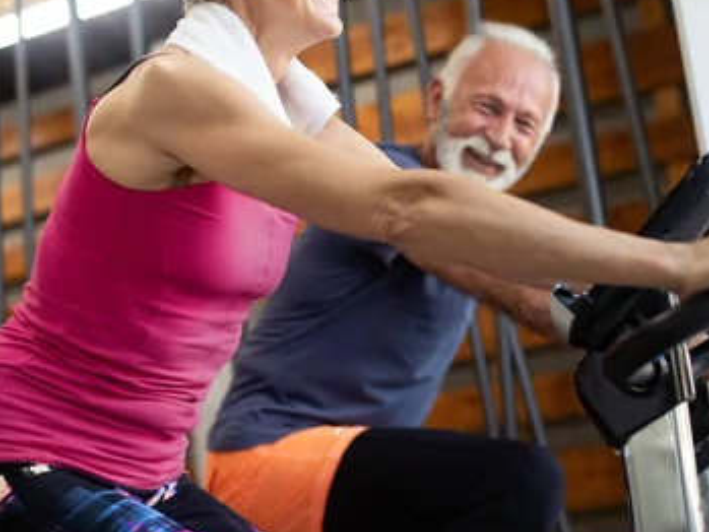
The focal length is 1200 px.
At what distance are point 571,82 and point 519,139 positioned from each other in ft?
1.84

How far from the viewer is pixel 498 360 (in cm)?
283

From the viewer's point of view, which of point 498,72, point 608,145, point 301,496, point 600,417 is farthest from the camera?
point 608,145

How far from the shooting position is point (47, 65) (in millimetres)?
4185

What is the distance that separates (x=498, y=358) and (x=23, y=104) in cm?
158

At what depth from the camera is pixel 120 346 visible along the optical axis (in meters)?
1.27

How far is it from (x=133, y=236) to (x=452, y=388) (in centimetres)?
227

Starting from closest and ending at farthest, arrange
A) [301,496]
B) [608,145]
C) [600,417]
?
[600,417], [301,496], [608,145]

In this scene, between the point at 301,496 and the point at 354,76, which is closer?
the point at 301,496

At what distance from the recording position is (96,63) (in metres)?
4.12

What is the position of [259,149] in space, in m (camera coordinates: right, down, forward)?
(-0.09, -0.11, 1.10)

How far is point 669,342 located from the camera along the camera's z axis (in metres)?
1.00

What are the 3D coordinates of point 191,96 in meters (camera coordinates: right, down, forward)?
(-0.16, -0.16, 1.14)

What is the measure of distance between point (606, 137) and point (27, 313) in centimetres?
214

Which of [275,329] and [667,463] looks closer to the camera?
[667,463]

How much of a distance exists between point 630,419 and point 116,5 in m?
2.97

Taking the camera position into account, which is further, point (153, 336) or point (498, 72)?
point (498, 72)

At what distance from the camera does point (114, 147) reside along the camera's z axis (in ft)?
4.00

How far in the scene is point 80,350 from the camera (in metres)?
1.28

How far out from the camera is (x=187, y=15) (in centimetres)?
138

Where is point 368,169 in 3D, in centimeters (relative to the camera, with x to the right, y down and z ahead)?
(1, -9, 107)

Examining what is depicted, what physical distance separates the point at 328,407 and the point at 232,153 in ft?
2.70

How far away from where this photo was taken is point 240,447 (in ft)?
6.00
